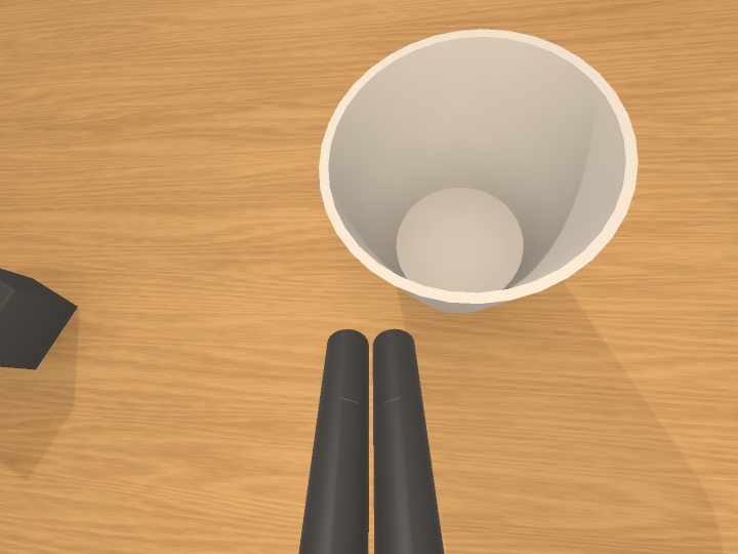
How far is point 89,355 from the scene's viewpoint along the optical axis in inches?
8.35

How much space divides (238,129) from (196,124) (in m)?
0.027

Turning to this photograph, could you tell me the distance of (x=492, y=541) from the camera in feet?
0.530

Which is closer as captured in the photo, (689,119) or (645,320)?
(645,320)

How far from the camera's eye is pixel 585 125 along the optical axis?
0.132 meters

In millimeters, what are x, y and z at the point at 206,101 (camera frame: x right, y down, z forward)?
(-95, -103, 247)

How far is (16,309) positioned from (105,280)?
0.130 ft

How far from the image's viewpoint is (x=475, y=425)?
17.4 centimetres

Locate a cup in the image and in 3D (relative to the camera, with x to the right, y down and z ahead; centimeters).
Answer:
(478, 167), at (4.8, -4.8, 18.6)

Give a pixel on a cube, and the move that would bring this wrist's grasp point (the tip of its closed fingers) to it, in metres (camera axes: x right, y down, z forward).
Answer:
[29,320], offset (-0.161, 0.003, 0.107)

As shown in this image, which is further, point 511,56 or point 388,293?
point 388,293

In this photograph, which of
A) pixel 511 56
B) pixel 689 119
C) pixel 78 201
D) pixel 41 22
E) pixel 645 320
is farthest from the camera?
pixel 41 22

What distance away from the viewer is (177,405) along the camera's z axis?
197 millimetres

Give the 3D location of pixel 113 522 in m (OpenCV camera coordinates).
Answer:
(-0.113, 0.109, 0.187)

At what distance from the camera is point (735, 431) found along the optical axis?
0.159 m

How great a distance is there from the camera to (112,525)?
186mm

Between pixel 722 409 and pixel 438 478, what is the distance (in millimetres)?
112

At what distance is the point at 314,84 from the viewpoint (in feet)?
0.779

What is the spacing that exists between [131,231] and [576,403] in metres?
0.234
